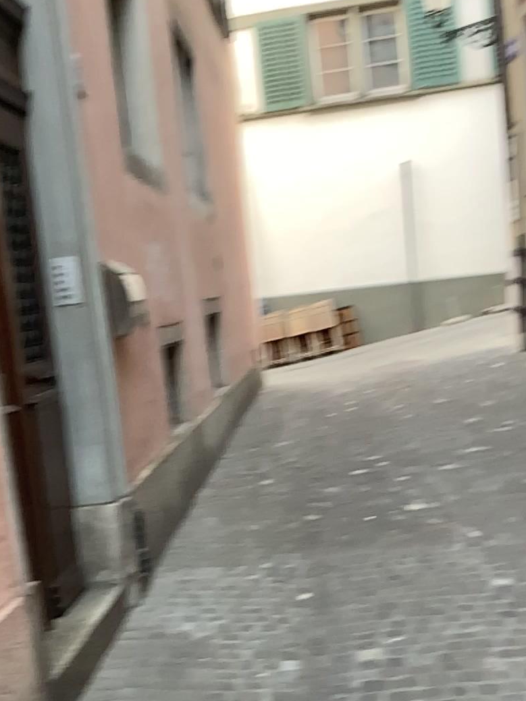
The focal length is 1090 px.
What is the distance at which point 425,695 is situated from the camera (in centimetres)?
347

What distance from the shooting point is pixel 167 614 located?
439 centimetres

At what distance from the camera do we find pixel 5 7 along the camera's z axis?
161 inches

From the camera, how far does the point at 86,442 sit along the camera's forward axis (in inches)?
174

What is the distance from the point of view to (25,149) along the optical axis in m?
4.19

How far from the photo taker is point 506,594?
435 centimetres

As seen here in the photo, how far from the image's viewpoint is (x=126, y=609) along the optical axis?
4414 mm

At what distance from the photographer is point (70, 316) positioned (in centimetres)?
432

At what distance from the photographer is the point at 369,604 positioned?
4431 millimetres
